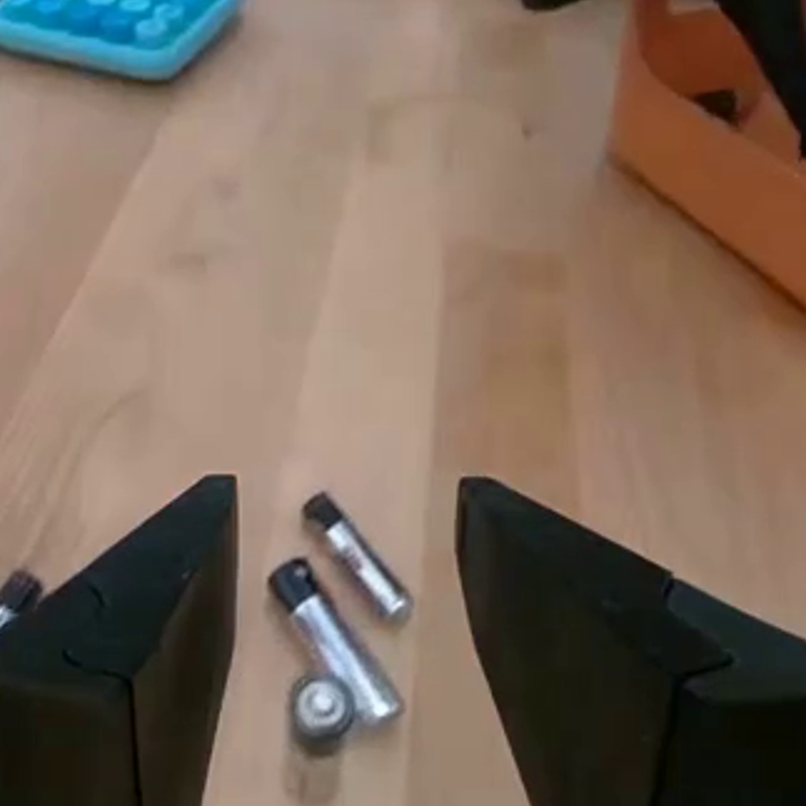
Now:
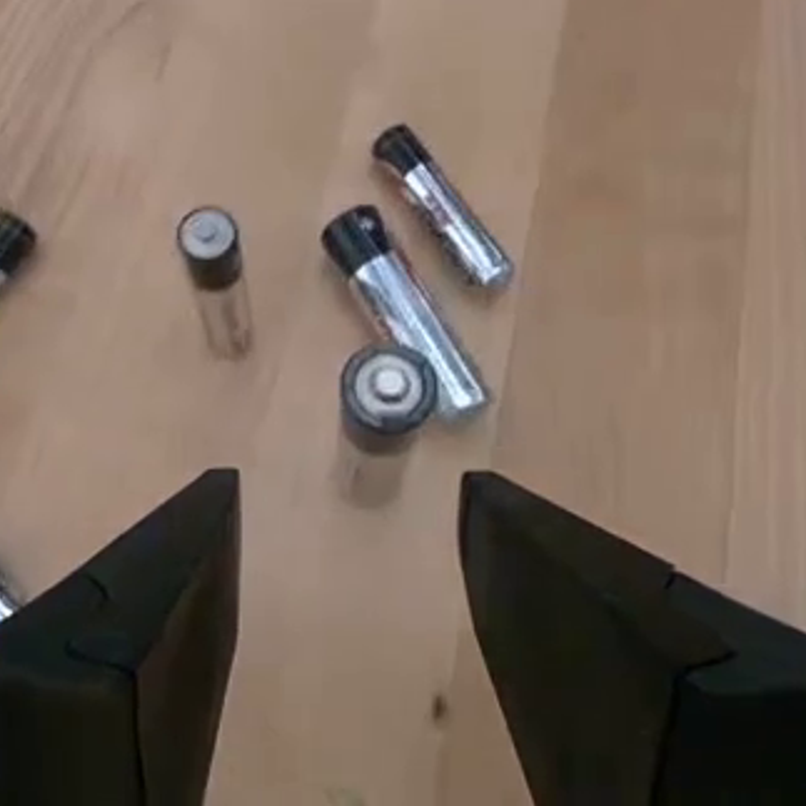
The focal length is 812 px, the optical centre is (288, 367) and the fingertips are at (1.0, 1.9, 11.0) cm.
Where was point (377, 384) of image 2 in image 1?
[313, 703]
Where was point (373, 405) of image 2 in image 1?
[311, 720]
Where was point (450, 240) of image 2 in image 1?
[364, 581]
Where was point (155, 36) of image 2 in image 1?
[135, 425]
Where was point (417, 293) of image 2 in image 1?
[342, 626]
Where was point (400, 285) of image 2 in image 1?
[328, 621]
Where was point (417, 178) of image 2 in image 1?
[338, 532]
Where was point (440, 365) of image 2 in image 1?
[361, 684]
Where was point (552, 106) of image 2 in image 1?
[433, 472]
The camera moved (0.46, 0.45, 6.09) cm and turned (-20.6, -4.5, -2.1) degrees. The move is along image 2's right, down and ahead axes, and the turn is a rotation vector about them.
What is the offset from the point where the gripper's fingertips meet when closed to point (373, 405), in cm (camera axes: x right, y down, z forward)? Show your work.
In image 1: (311, 720)
Lens distortion: small
With the camera's turn undone = (311, 720) rotated by (20.6, 4.5, 2.1) degrees = (364, 411)
Disparity in x = 364 - 373 = -9 px, too small to triangulate
Depth by eye ≈ 11.6 cm
Right of the camera = (x - centre x) * depth / focal length = (373 - 288) * 11.6 / 812 = 1.2 cm
Down from the camera = (y - centre y) * depth / focal length = (405 - 367) * 11.6 / 812 = 0.5 cm
Offset = (right, down, depth) - fingertips = (1.2, 0.5, 11.6) - (1.0, 1.9, 11.0) = (0.2, -1.4, 0.6) cm
If I closed now, would that point be between the fingertips? maybe
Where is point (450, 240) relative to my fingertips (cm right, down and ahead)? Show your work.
In image 1: (364, 581)
Lens distortion: small
With the camera's turn undone = (364, 581) rotated by (20.6, 4.5, 2.1) degrees = (424, 288)
Disparity in y = 288 - 240 = 48 px
Pixels from centre = 288 - 367 = -79 px
Depth = (focal length * move down - pixels from centre * move ahead) / disparity = (812 * 0.45 - (-79) * 6.09) / 48 = (365.4 - (-481.11)) / 48 = 846.51 / 48 = 17.6 cm
Right of the camera = (x - centre x) * depth / focal length = (450 - 288) * 17.6 / 812 = 3.5 cm
Down from the camera = (y - centre y) * depth / focal length = (240 - 367) * 17.6 / 812 = -2.8 cm
Offset = (right, down, depth) - fingertips = (3.5, -2.8, 17.6) - (1.0, 1.9, 11.0) = (2.5, -4.7, 6.6) cm
If I closed now, would that point be between the fingertips? no
